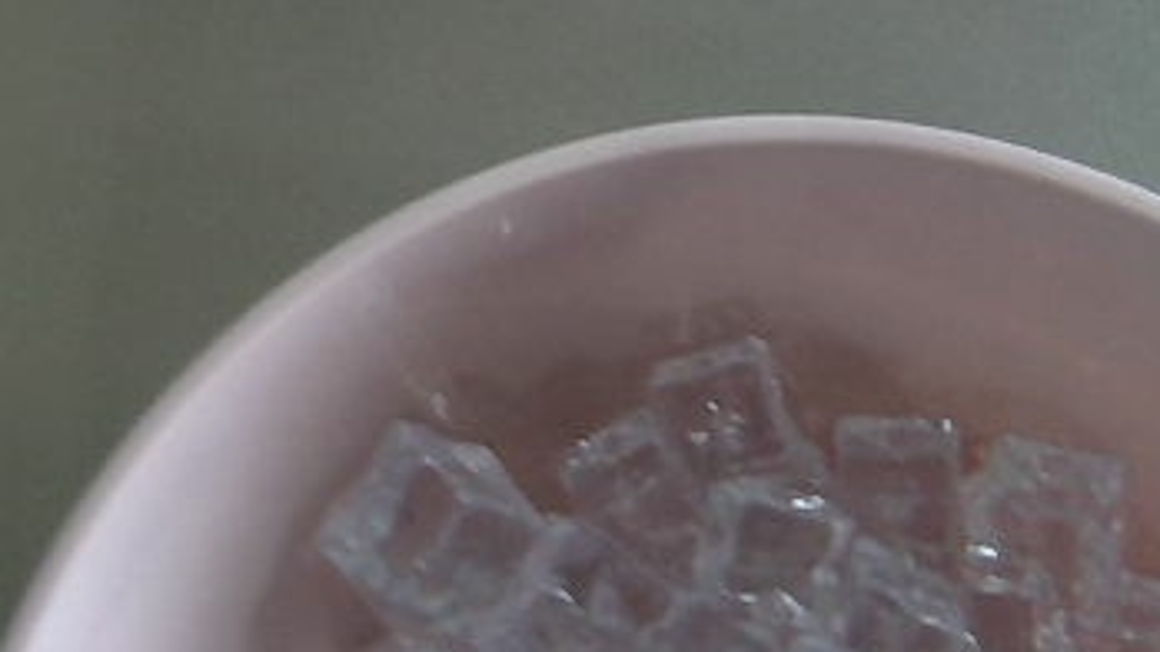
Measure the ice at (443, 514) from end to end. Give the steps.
Physical span ≈ 3.0 cm
Edge pixels: (375, 609), (489, 453)
Apparent span = √((489 − 375)² + (609 − 453)²) = 193 px
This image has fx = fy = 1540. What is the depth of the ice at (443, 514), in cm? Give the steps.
Depth = focal length × physical span / apparent span = 1540 × 3.0 / 193 = 23.9 cm
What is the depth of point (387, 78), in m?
0.30
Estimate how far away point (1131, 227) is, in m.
0.19
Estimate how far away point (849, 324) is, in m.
0.23
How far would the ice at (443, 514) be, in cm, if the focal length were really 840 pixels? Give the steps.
Depth = focal length × physical span / apparent span = 840 × 3.0 / 193 = 13.1 cm
